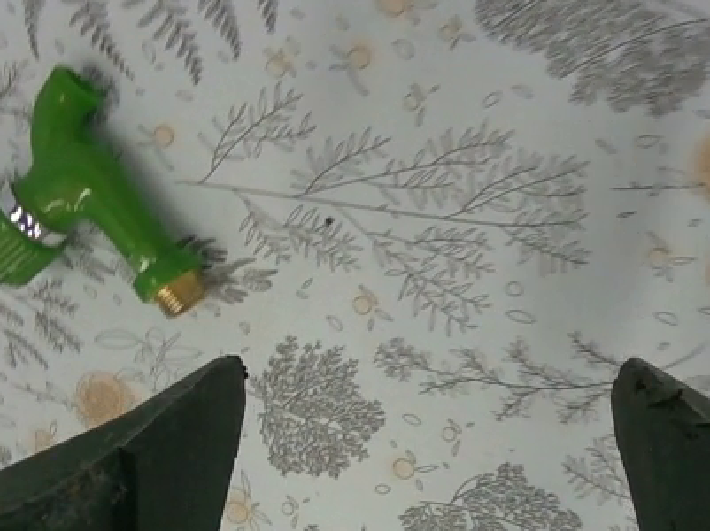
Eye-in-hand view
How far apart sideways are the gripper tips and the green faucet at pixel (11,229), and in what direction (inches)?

Left by 6.3 inches

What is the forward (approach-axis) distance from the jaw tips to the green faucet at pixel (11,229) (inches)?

4.2 inches

